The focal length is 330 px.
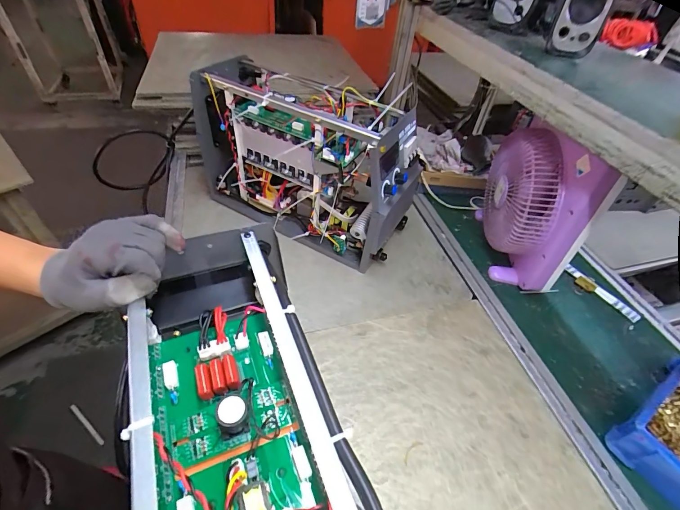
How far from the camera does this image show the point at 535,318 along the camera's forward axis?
0.702 m

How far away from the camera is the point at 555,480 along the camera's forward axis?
0.495 meters

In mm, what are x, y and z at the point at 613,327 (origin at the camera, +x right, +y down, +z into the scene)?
(572, 152, 701)

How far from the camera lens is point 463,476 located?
49.0cm

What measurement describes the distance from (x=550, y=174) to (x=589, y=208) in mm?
89

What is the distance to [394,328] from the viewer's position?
2.143ft

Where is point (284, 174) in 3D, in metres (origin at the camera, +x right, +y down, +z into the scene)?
(-0.123, -0.178, 0.739)

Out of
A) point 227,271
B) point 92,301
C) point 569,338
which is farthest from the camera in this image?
point 569,338

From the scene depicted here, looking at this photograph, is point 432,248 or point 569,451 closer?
point 569,451

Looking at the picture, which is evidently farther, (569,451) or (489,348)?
(489,348)

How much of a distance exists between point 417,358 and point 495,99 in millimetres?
1025

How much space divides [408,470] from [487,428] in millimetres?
149

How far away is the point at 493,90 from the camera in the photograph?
3.653 feet

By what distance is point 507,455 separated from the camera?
0.511 metres

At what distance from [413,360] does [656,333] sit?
542 mm

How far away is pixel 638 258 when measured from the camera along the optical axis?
865mm

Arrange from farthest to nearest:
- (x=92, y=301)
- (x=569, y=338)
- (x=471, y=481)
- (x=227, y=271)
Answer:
(x=569, y=338) → (x=471, y=481) → (x=227, y=271) → (x=92, y=301)

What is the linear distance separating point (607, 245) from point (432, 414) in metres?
0.703

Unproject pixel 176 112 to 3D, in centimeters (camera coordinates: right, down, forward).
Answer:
(-48.2, -41.9, 98.5)

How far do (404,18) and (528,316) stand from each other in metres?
0.817

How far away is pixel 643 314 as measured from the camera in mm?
743

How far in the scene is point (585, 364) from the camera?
633 mm

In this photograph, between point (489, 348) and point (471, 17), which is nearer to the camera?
point (489, 348)
